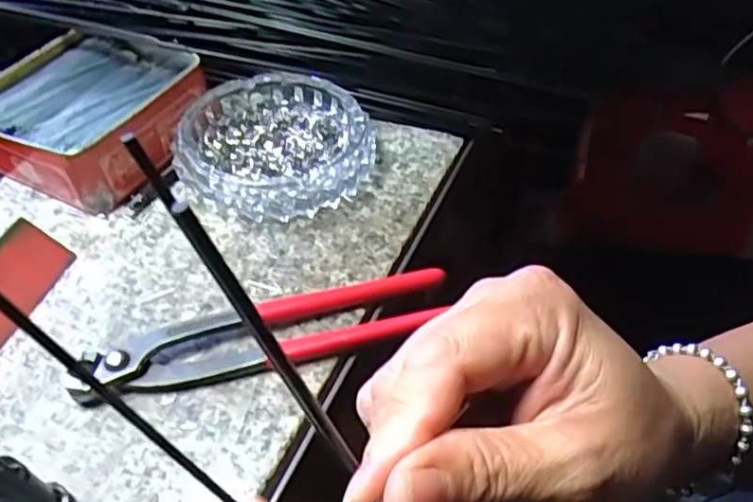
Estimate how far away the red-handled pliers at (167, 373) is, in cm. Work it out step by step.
Opposite edges: (67, 392), (448, 307)
True size parallel to the image plane ≈ 20.7 cm
Apparent size = √((448 - 67)² + (392 - 307)²) = 390 px
Focal length ≈ 650 px
Distance from the camera = focal length × true size / apparent size = 650 × 20.7 / 390 = 34.5 cm
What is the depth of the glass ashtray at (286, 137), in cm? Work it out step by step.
Opposite edges: (173, 146), (376, 146)
True size parallel to the image plane ≈ 13.1 cm
Apparent size = 376 - 173 = 203 px
Distance from the camera = focal length × true size / apparent size = 650 × 13.1 / 203 = 41.9 cm
